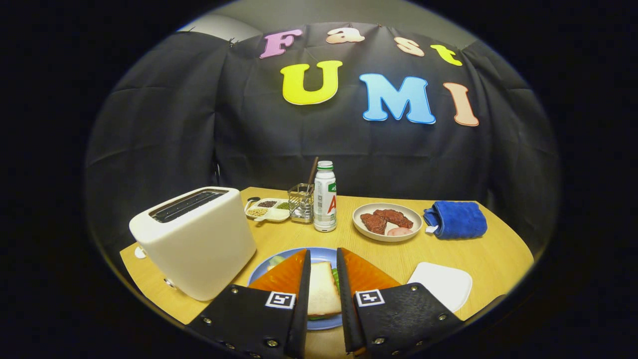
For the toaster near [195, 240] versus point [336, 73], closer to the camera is the toaster near [195, 240].
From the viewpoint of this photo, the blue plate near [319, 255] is 29.0 cm away.
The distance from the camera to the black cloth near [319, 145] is 70.9 cm.
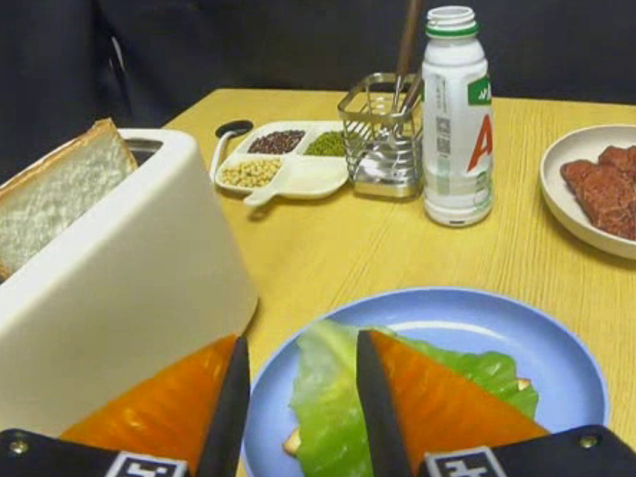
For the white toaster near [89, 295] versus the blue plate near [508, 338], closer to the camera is the white toaster.
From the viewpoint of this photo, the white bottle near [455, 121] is 33.5 cm away.
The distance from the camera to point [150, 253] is 22.5 cm.
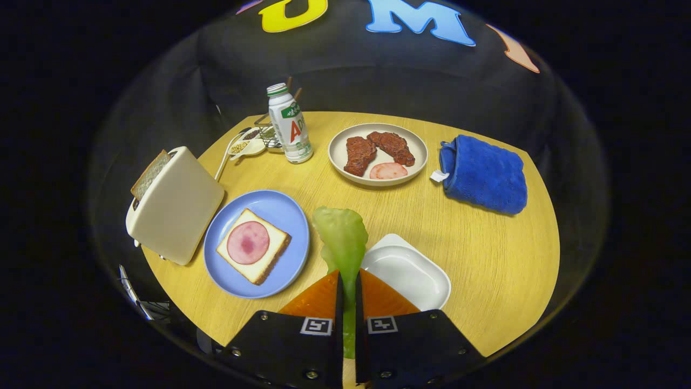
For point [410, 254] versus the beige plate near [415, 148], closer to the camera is point [410, 254].
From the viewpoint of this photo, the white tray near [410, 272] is 20.0 cm away.
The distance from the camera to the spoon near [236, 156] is 40.5 cm.
